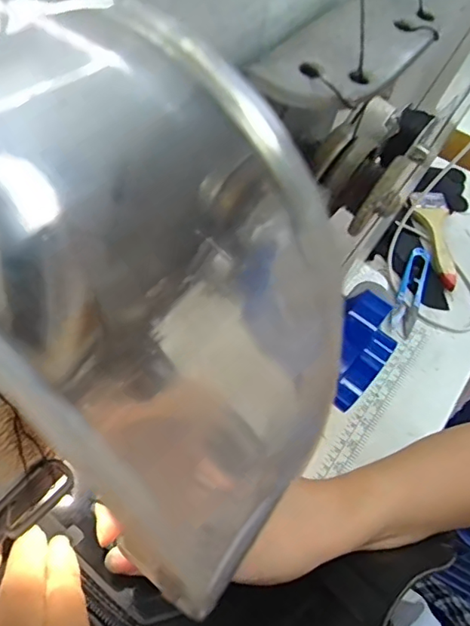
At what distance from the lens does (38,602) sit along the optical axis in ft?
0.630

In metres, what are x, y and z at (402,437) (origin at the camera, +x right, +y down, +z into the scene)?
(0.155, 0.116, 0.492)

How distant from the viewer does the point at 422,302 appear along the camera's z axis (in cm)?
58.4

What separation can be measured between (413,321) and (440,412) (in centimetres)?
10.4

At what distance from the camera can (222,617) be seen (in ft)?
0.825

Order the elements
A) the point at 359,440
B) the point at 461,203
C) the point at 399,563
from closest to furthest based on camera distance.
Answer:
1. the point at 399,563
2. the point at 359,440
3. the point at 461,203

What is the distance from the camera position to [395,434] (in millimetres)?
493

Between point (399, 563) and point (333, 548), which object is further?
point (399, 563)

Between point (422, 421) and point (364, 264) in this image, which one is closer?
point (422, 421)

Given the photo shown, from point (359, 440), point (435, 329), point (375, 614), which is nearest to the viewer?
point (375, 614)

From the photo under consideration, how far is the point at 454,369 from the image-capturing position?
534 mm

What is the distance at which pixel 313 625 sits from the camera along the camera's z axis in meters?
0.227

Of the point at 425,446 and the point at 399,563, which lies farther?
the point at 425,446

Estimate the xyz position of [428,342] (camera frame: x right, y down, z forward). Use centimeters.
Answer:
(20.2, 3.1, 55.2)

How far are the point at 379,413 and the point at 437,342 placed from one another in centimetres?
10.9

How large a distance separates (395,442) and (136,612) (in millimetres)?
322

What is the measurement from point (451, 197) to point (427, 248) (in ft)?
0.354

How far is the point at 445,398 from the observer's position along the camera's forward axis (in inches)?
20.20

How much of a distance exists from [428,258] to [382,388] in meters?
0.178

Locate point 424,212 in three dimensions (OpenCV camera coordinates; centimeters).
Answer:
(23.1, -12.3, 64.7)

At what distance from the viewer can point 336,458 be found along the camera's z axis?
47.5 centimetres

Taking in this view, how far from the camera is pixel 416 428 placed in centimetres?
49.6

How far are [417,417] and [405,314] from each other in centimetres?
11.5
